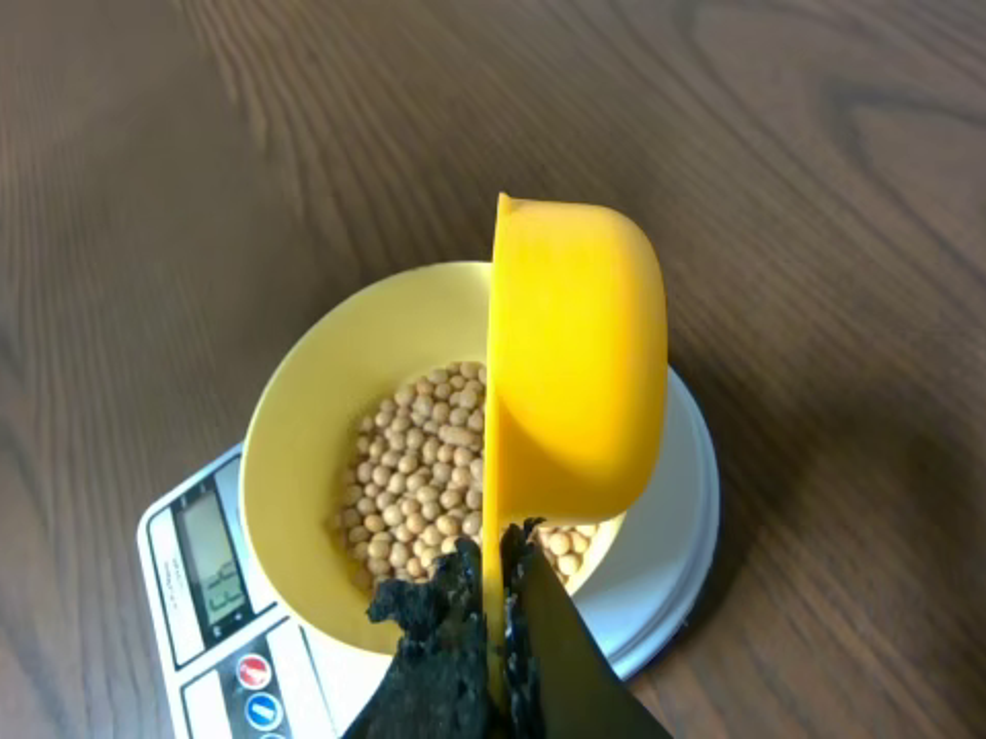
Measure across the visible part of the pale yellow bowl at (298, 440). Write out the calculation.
Physical span ≈ 10.7 cm
Edge pixels: (298, 615), (402, 273)
Apparent span = sqrt((402 - 298)^2 + (615 - 273)^2) = 357 px
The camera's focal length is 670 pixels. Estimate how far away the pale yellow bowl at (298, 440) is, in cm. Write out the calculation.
Distance from the camera = focal length * physical span / apparent span = 670 * 10.7 / 357 = 20.1 cm
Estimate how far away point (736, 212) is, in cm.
29.6
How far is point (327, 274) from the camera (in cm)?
34.6
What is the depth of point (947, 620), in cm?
20.4
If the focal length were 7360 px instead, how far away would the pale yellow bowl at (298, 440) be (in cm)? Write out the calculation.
Distance from the camera = focal length * physical span / apparent span = 7360 * 10.7 / 357 = 220.6 cm
